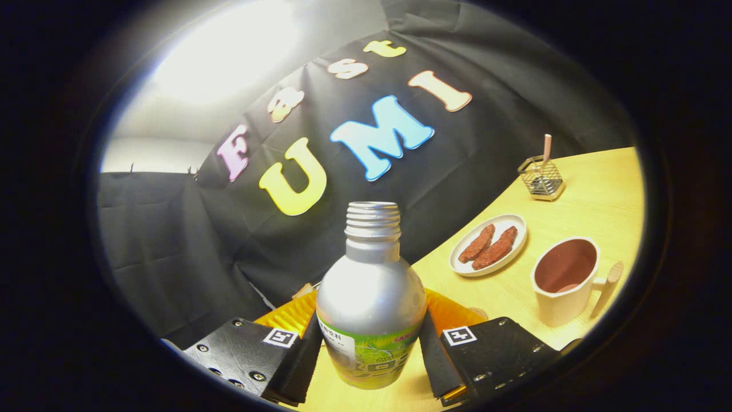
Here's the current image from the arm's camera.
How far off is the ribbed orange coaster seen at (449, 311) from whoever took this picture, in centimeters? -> 9.4
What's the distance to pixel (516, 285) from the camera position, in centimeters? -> 19.4
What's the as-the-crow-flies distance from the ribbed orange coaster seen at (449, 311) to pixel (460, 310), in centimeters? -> 0.7
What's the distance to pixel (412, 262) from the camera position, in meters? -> 0.661
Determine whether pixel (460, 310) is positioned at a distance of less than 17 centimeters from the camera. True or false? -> true
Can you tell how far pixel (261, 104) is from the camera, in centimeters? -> 72.8
